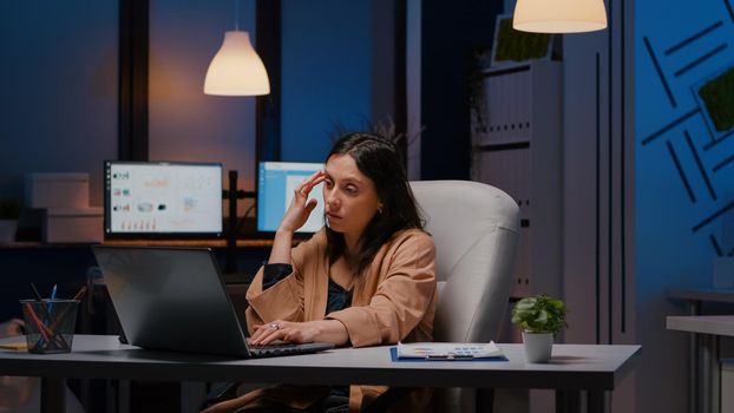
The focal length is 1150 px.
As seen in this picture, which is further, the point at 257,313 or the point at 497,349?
the point at 257,313

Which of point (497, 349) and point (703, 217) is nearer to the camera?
point (497, 349)

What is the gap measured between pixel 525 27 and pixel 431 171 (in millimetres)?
2595

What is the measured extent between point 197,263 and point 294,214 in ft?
2.72

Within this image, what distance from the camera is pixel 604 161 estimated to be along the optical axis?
5.44m

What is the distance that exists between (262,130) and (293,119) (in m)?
0.19

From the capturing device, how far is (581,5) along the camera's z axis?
11.8ft

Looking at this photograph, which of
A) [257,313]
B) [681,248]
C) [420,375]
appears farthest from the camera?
[681,248]

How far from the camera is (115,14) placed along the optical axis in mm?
6102

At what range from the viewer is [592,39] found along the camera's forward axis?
18.1 ft

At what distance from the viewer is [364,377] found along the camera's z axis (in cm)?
196

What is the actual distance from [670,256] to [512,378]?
3.64 m

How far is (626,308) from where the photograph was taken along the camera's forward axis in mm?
5305

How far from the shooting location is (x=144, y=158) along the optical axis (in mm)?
6094

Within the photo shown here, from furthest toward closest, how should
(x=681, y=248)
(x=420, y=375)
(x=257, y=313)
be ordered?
1. (x=681, y=248)
2. (x=257, y=313)
3. (x=420, y=375)

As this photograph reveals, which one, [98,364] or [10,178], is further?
[10,178]

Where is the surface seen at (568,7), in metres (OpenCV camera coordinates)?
(0.62, -0.61, 3.56)

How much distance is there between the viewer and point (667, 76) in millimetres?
5367

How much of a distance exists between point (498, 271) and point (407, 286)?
0.91 feet

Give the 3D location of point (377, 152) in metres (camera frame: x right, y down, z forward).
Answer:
(0.02, -0.13, 2.72)

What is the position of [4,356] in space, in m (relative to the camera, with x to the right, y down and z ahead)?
(-0.67, 0.28, 2.12)

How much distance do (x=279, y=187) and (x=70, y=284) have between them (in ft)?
3.73

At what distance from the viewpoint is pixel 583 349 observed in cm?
222
